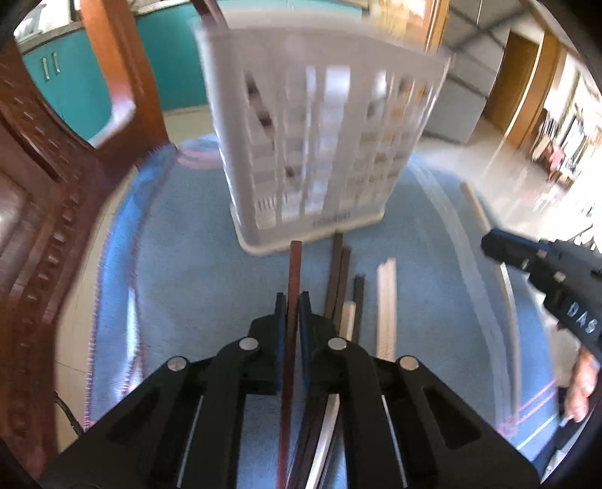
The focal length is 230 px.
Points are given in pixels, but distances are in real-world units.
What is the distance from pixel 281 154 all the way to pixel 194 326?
0.12 m

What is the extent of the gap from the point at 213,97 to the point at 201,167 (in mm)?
159

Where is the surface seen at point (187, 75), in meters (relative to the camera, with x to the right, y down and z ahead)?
(-0.587, -0.955, 0.961)

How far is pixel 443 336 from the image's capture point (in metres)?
0.14

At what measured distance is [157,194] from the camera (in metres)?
0.18

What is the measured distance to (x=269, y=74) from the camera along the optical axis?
0.06 meters

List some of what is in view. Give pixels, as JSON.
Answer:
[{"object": "carved dark wooden chair", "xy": [41, 210]}, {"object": "reddish-brown chopstick", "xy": [294, 263]}]

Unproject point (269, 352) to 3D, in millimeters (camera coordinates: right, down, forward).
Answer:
(-8, 40, 78)

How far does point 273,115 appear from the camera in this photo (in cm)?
7.8

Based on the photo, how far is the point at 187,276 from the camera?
0.15m

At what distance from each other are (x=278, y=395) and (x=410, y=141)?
16.8cm

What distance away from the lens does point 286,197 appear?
12.1cm

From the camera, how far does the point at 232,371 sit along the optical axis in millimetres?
64

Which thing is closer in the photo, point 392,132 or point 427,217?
point 392,132

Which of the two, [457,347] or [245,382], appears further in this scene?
[457,347]

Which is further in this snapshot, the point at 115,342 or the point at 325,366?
the point at 115,342

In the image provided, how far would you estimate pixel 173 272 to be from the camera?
0.496ft

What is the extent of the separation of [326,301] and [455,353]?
111 mm
